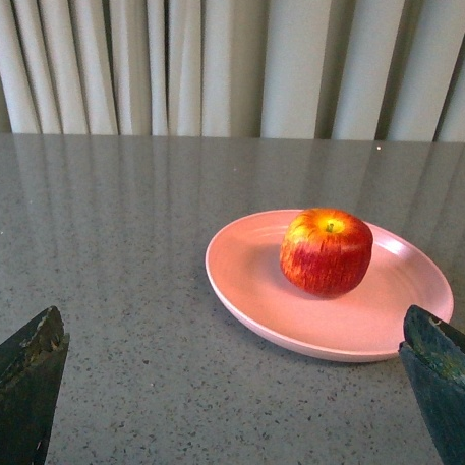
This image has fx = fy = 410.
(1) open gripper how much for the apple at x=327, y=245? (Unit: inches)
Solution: 2.6 in or so.
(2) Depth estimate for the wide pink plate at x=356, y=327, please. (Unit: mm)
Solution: Close to 310 mm.
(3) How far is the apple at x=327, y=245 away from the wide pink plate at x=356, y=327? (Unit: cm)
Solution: 6.9 cm or so.
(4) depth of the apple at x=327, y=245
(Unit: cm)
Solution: Its depth is about 30.1 cm.
